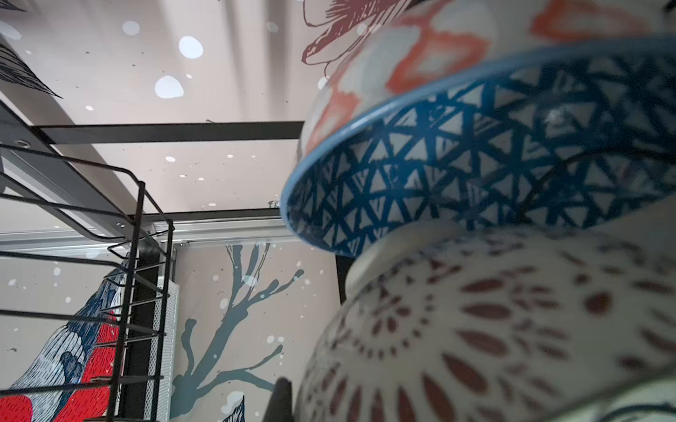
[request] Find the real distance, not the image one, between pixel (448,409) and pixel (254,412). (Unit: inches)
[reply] 24.2 in
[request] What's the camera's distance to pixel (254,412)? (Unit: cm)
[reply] 54.9 cm
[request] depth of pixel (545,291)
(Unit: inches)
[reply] 2.2 in
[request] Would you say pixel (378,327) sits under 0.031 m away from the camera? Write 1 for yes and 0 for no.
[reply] 0
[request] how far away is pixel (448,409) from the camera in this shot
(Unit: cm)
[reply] 4.8 cm
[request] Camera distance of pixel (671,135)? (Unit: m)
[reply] 0.095 m
